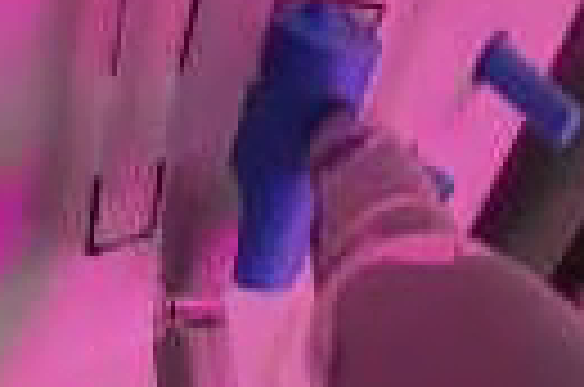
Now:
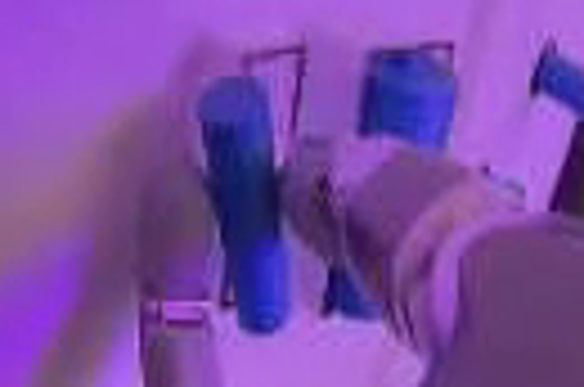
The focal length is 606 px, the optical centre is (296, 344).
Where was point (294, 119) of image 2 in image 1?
[184, 51]
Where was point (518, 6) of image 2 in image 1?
out of view
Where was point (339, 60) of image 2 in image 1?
out of view
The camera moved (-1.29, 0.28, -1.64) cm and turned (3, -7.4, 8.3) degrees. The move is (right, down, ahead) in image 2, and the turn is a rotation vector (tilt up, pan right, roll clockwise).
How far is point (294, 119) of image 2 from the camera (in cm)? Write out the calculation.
Match in image 1: (184, 51)
Lens distortion: too large to triangulate
Estimated depth: about 14.3 cm
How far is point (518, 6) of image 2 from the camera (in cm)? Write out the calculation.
Match in image 1: out of view, so can't triangulate
Estimated depth: about 21.6 cm
